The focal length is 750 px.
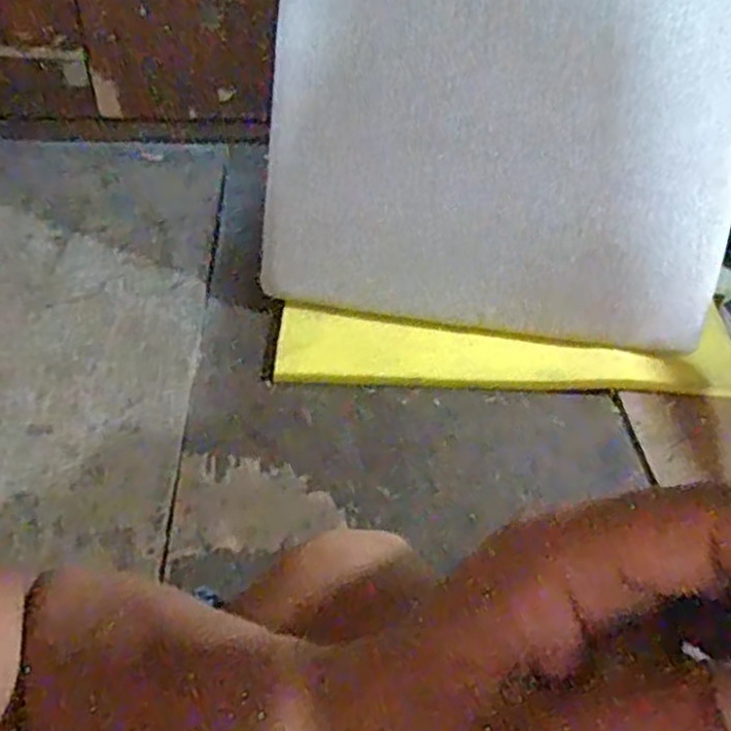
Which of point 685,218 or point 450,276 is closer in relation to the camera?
point 685,218

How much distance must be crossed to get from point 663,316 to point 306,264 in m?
0.582

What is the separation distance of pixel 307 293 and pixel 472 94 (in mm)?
412

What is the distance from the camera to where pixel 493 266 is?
117.7 cm

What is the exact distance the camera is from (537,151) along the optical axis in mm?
1108

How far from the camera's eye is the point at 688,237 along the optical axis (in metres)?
1.102

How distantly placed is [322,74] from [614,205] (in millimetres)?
488

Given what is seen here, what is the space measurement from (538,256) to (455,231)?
0.138m

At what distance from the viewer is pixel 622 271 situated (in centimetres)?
113.4

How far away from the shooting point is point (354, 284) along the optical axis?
1229 mm

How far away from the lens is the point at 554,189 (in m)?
1.123

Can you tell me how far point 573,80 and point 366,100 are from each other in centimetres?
31.2

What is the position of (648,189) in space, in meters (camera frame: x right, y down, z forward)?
(0.427, -0.267, 1.092)

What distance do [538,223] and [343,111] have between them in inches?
13.80

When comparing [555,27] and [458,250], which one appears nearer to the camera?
[555,27]

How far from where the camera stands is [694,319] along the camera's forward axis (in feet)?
3.733

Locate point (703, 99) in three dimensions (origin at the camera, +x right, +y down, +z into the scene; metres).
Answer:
(0.487, -0.385, 1.028)

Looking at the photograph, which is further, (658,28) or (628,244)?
(628,244)

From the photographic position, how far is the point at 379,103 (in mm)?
1116

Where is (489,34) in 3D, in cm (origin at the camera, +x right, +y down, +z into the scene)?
(18.2, -48.8, 105.2)

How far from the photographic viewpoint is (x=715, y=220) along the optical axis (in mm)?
1087
